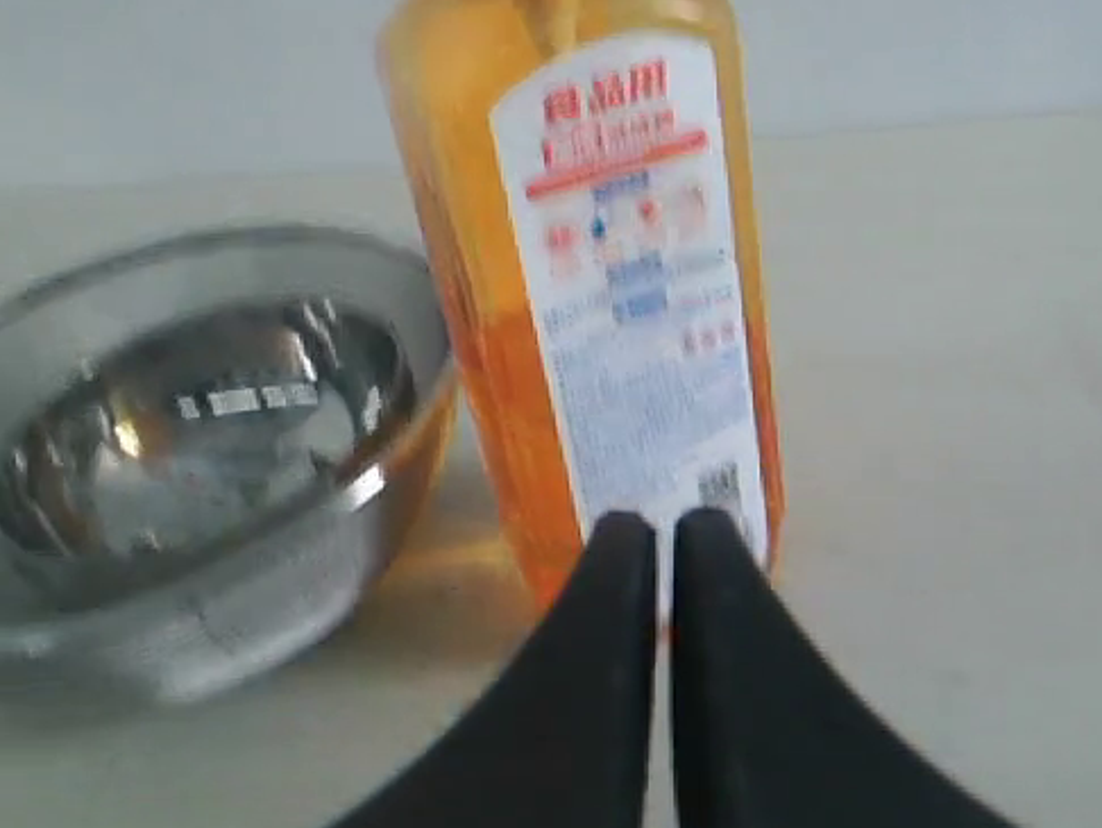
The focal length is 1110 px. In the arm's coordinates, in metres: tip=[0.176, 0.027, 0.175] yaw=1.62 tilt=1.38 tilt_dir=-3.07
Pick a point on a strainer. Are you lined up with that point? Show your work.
Strainer: at (184, 452)
Spot straight below the gripper: below the image
Error right in the image ≈ -0.200 m
Error up in the image ≈ 0.240 m
Image right, in the arm's axes = (cos(yaw), sin(yaw)) = (cos(1.62), sin(1.62)) = (-0.049, 0.999)
Image up, in the arm's axes = (-sin(yaw), cos(yaw)) = (-0.999, -0.049)
Move = error right × image right + error up × image up = -0.200 × (-0.049, 0.999) + 0.240 × (-0.999, -0.049) = (-0.230, -0.212) m
Goal = tip + move = (0.176, 0.027) + (-0.230, -0.212) = (-0.054, -0.185) m
Length of the move = √((-0.230)² + (-0.212)²) = 0.313 m
Lined up (within 0.02 m)? 0.313 ≥ 0.02, so no
